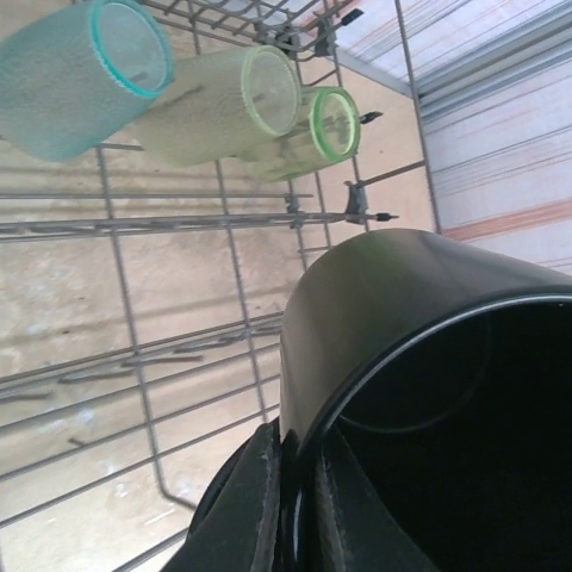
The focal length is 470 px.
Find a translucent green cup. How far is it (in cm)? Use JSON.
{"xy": [323, 140], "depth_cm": 38.0}
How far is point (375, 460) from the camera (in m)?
0.16
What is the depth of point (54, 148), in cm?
29.1
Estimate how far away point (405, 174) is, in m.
0.72
